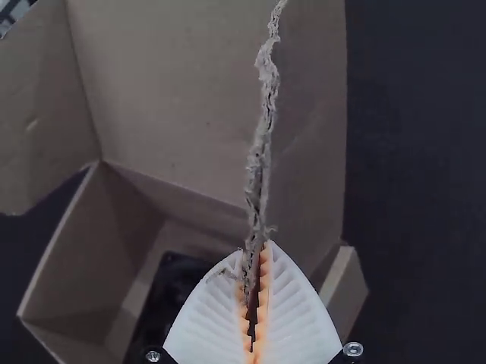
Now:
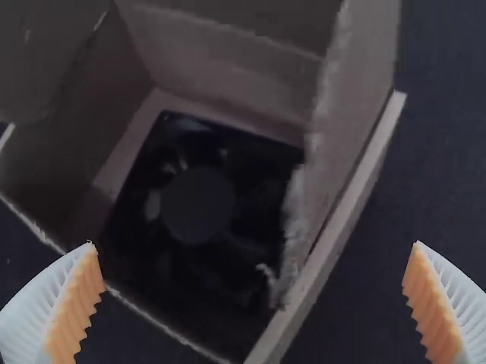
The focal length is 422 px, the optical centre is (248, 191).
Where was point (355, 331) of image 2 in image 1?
out of view
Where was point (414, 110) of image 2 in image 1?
[390, 204]
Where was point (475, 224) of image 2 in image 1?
[456, 311]
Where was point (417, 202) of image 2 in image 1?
[394, 302]
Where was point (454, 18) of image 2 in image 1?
[432, 78]
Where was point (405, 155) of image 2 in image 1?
[382, 256]
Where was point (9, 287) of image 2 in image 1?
out of view
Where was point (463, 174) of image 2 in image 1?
[443, 262]
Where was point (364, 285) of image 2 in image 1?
out of view
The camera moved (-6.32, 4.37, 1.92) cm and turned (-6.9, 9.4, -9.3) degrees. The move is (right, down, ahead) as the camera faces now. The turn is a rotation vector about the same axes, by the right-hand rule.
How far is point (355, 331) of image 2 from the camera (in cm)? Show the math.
In image 1: out of view, so can't triangulate
Depth by eye ≈ 21.7 cm
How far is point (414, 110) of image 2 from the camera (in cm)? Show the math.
In image 1: (390, 204)
Lens distortion: too large to triangulate
Depth by eye ≈ 26.4 cm
